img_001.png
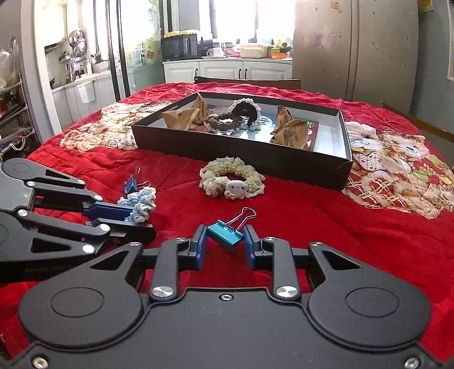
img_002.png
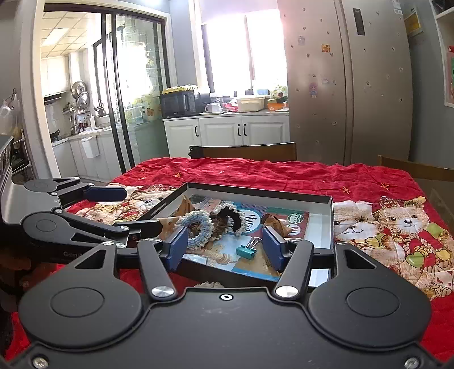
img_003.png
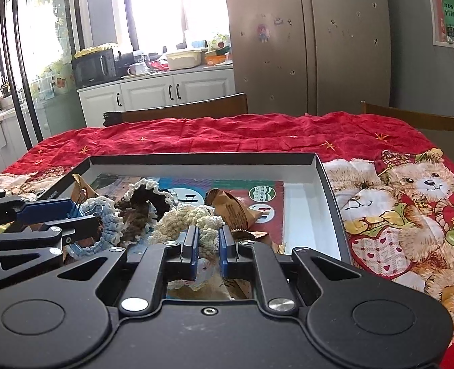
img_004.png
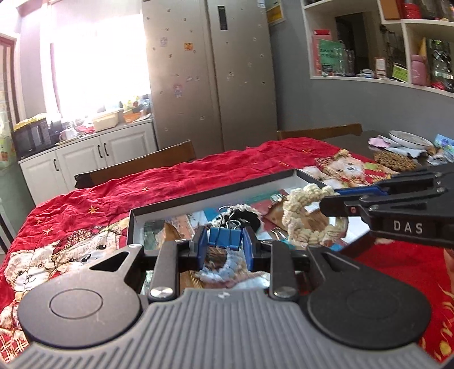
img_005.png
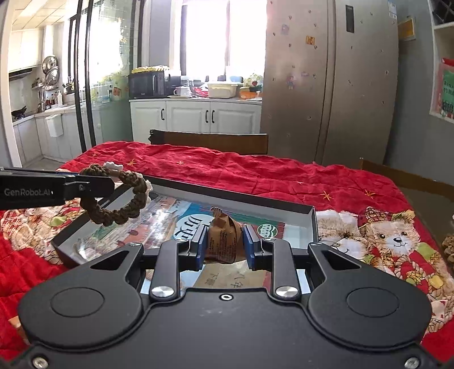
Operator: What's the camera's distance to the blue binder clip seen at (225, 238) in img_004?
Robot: 14.2 centimeters
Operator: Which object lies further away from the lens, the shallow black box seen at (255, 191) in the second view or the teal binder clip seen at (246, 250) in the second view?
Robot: the shallow black box
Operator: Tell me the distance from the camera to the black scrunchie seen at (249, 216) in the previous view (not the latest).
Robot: 27.1 centimeters
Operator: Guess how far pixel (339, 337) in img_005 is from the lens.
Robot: 3.3 centimeters
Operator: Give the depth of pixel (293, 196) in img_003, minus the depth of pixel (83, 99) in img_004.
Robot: -137.8 centimeters
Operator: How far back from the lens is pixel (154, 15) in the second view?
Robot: 180.0 centimeters
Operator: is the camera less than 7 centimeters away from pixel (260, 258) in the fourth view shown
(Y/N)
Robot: N
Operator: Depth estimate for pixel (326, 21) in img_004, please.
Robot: 102.4 centimeters
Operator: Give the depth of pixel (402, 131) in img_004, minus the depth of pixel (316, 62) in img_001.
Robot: -47.0 centimeters
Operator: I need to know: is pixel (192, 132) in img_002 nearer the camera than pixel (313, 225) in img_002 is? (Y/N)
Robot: N
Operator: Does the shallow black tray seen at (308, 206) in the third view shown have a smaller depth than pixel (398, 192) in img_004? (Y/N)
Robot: N
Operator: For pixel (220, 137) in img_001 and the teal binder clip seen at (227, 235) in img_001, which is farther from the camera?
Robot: pixel (220, 137) in img_001
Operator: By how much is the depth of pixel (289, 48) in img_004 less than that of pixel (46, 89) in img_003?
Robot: 26.4 centimeters
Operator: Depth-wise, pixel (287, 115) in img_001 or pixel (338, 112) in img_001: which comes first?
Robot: pixel (287, 115) in img_001
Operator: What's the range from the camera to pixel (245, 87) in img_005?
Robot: 171.6 centimeters
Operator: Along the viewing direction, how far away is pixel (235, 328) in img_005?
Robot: 4.2 centimeters
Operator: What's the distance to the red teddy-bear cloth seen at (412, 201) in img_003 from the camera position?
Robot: 23.7 centimeters
